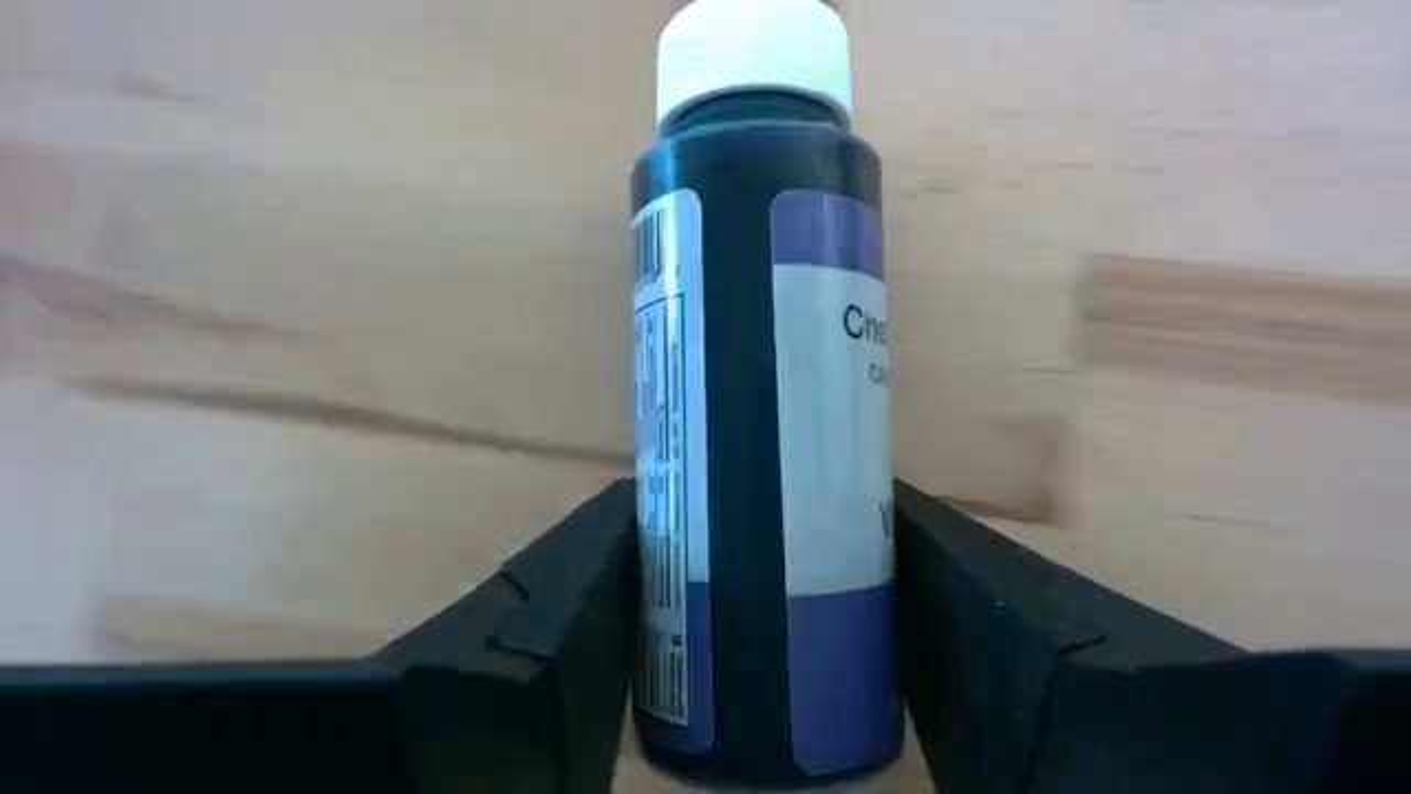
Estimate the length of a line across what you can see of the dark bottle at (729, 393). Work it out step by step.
Actual span ≈ 2.9 cm
Edge pixels: (636, 394), (887, 392)
Span in pixels = √((887 - 636)² + (394 - 392)²) = 251 px
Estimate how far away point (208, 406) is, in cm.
12.8
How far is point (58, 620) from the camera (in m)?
0.127
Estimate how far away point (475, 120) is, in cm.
12.8
